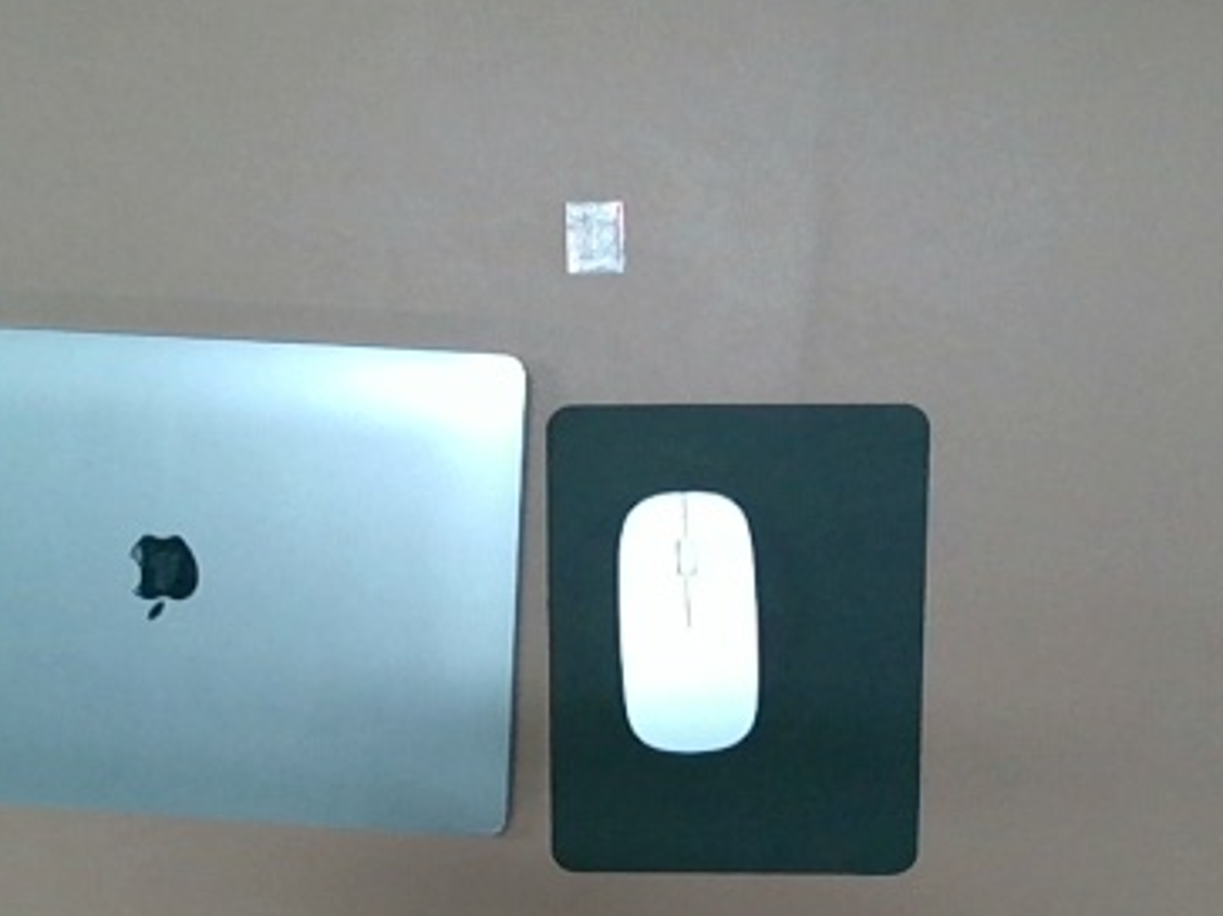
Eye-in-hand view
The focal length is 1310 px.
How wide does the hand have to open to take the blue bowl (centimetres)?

blue bowl not visible

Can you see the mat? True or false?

true

